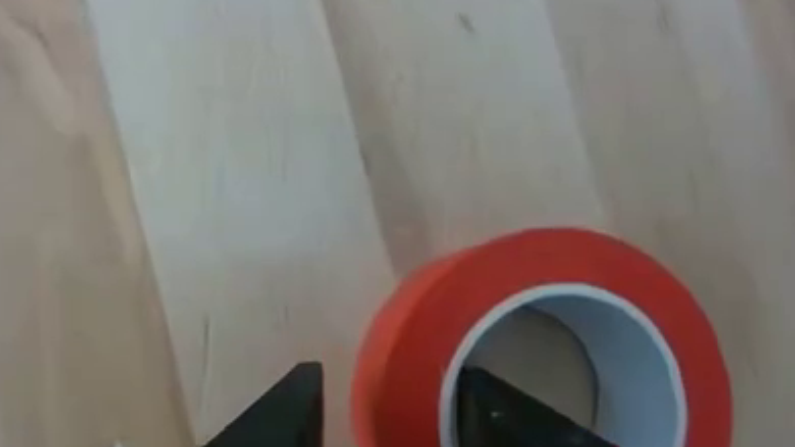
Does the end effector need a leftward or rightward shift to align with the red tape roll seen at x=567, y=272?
right

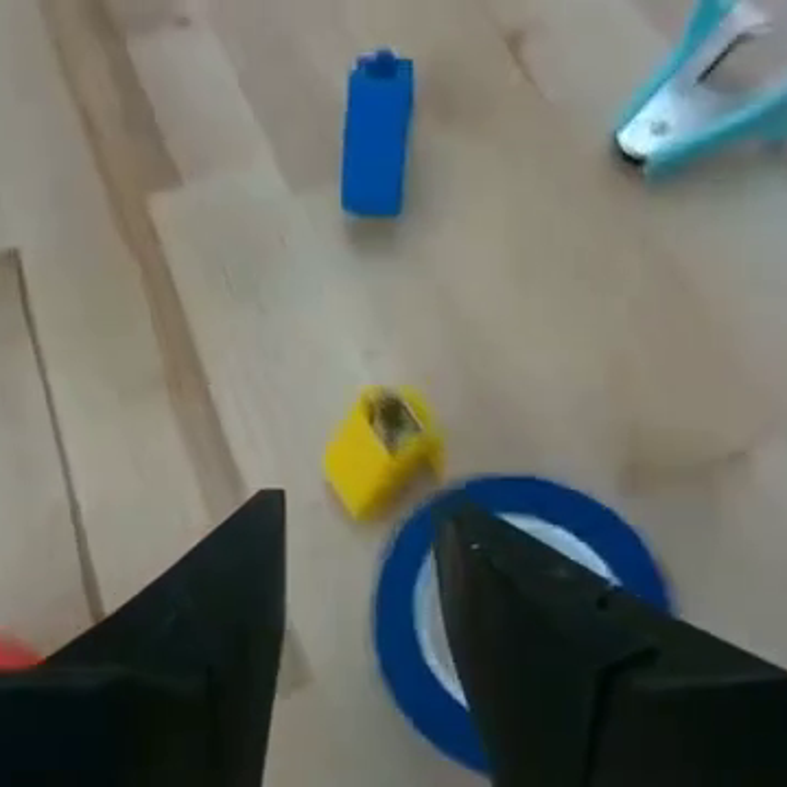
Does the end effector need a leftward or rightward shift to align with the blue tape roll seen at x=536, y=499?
right

